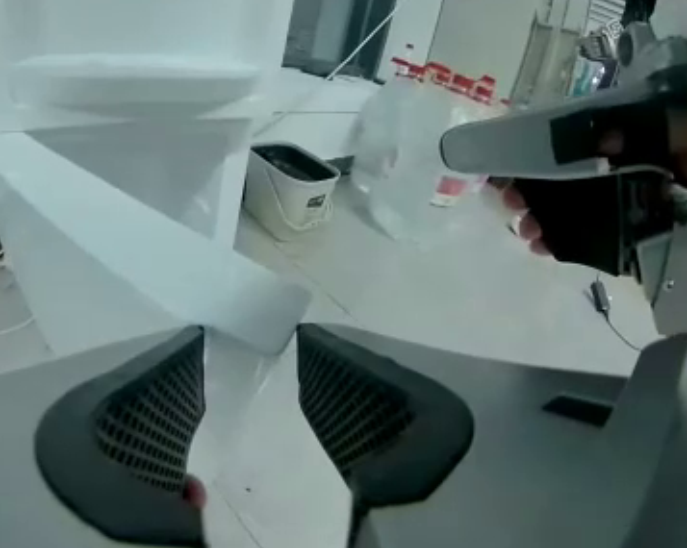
The depth of point (235, 220) is 418 millimetres.
Straight-line distance, point (285, 122) to point (399, 27): 950 millimetres.
From where the picture was taken, point (285, 122) is about 755 millimetres away.
Point (264, 16) and point (235, 220) are 291 millimetres apart.
The camera depth at point (318, 108) is 825 millimetres.
Point (451, 270) and point (318, 108) sit about 644 millimetres from each other.
